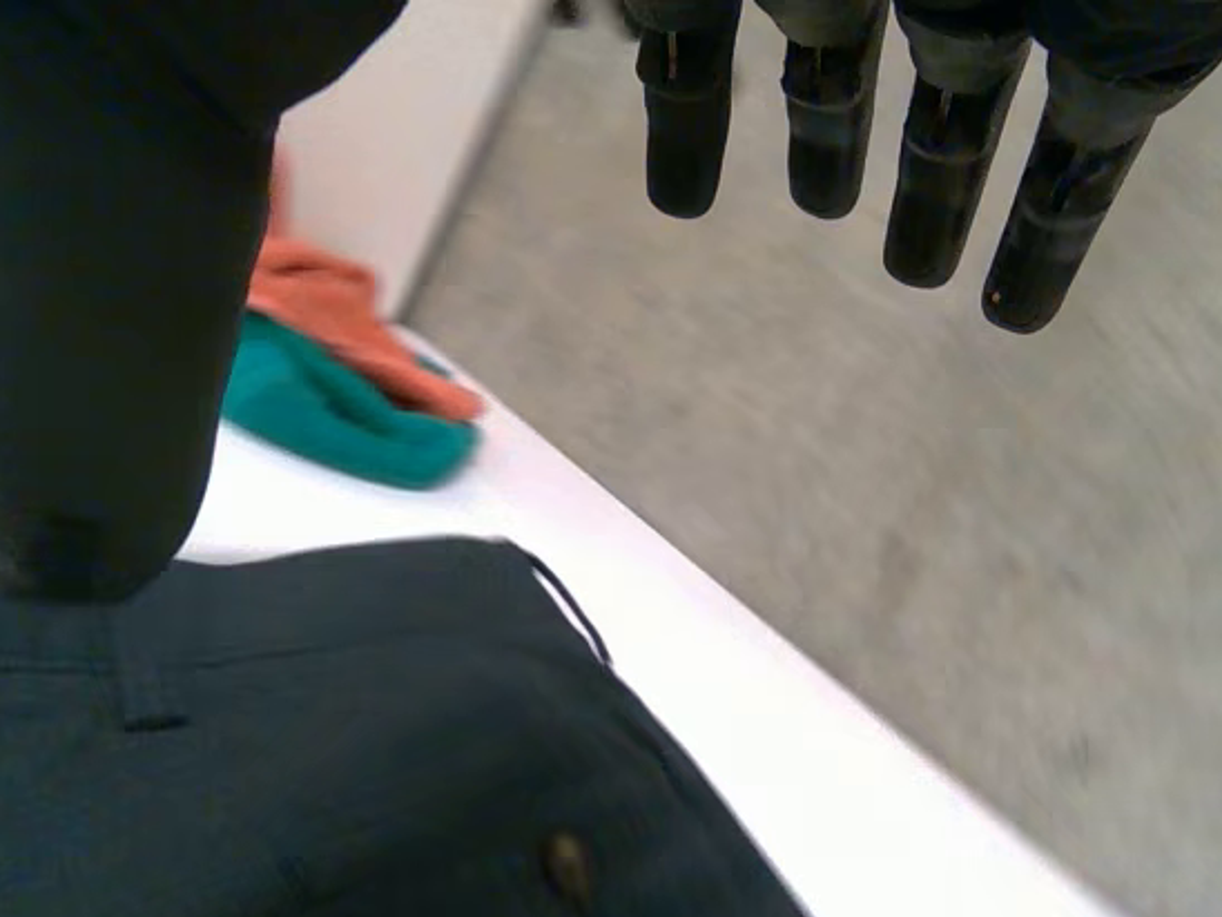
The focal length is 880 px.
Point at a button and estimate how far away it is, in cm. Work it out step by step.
Pixel: (567, 869)
Edge pixels: (560, 832), (576, 909)
Size in pixels = sqrt((576 - 560)**2 + (909 - 832)**2) = 79 px
Physical size ~ 3.0 cm
Distance from the camera = focal length * physical size / size in pixels = 880 * 3.0 / 79 = 33.4 cm
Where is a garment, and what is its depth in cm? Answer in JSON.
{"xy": [331, 808], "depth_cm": 26.6}
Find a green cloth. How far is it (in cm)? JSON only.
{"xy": [291, 396], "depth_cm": 52.4}
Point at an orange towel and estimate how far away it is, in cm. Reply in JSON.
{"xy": [306, 288], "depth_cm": 61.3}
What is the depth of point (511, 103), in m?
0.896
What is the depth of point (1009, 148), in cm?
63.3
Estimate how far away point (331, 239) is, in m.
0.846
